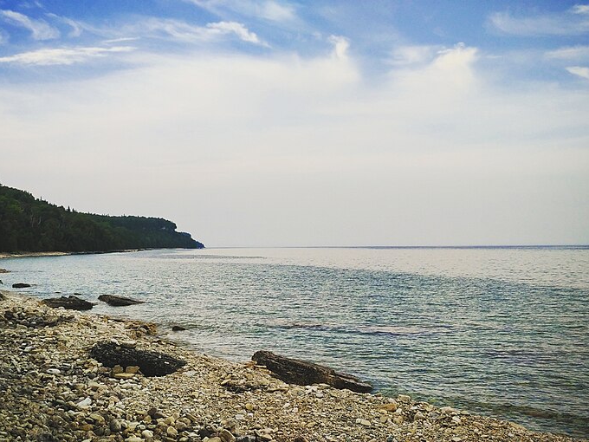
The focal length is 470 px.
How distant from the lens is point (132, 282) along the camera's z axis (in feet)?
223

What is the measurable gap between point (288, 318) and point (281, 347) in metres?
10.7

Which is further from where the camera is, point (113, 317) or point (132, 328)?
point (113, 317)

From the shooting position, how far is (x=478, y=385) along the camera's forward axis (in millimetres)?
18766

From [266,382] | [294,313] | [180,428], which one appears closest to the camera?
[180,428]

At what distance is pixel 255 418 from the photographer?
1253 cm

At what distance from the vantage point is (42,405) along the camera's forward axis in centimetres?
1072

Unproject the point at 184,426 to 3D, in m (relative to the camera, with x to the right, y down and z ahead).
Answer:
(-2.64, 4.96, 11.12)

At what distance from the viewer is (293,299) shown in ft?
163

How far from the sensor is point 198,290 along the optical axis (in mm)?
57918

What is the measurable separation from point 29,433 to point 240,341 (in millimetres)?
18121

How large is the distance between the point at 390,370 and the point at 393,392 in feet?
10.5

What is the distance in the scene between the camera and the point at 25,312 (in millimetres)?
21964

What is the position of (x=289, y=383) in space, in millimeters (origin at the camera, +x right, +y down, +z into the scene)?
(-189, 6126, 17553)

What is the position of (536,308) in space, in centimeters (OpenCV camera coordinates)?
(2194, 793, 4334)

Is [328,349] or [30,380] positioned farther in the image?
[328,349]

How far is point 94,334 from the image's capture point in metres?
20.7

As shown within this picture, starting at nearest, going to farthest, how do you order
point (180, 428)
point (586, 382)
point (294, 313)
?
point (180, 428) < point (586, 382) < point (294, 313)

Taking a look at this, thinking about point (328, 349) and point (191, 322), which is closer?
point (328, 349)

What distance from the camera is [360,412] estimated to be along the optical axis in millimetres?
13786

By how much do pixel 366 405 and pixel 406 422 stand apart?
61.9 inches

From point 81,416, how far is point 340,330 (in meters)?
22.0

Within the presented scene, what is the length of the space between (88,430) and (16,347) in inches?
313
